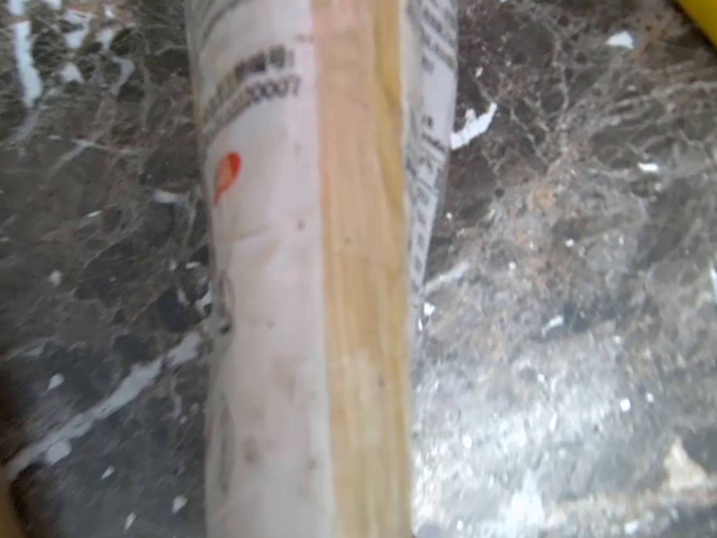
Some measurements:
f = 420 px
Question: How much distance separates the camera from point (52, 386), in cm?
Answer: 13cm

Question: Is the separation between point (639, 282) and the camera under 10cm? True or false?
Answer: False

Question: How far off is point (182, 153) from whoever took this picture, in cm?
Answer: 13cm

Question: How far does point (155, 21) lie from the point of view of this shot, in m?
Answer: 0.13m

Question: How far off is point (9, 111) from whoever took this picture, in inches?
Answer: 5in

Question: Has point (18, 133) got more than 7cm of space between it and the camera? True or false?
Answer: True

